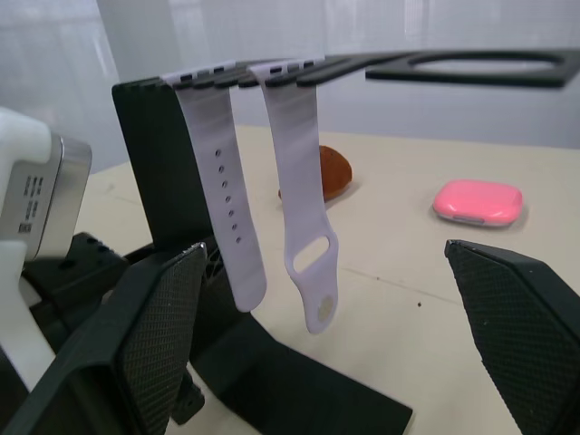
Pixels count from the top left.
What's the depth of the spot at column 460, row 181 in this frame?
Approximately 38.8 cm.
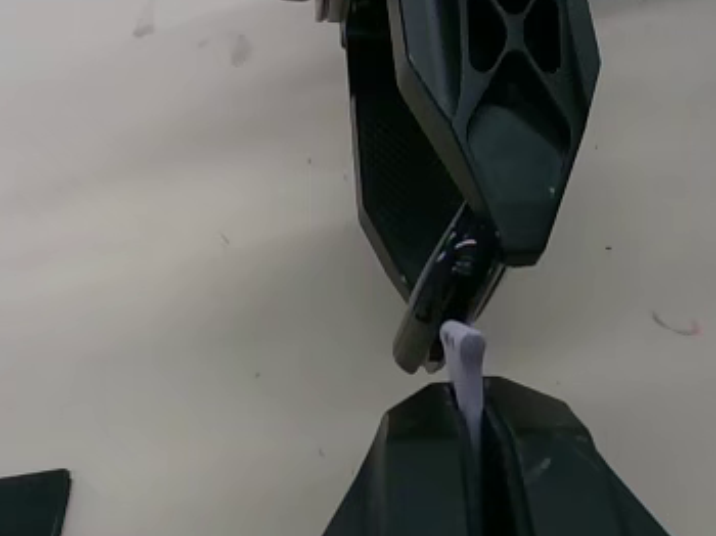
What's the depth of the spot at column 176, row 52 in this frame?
Approximately 32.7 cm.
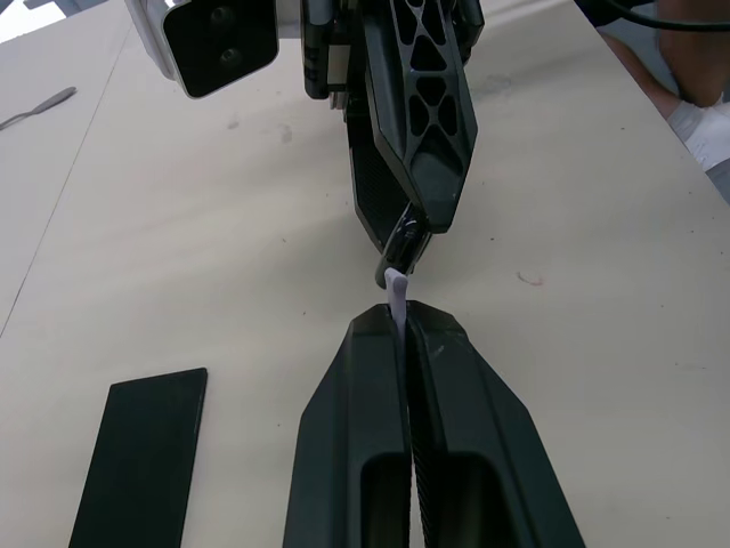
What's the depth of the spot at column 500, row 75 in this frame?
Approximately 28.1 cm.
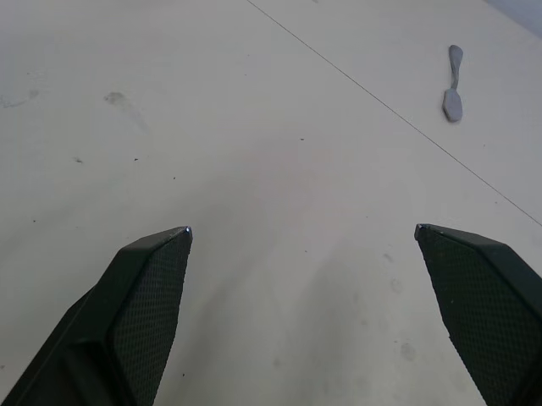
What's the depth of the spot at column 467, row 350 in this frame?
Approximately 7.7 cm.
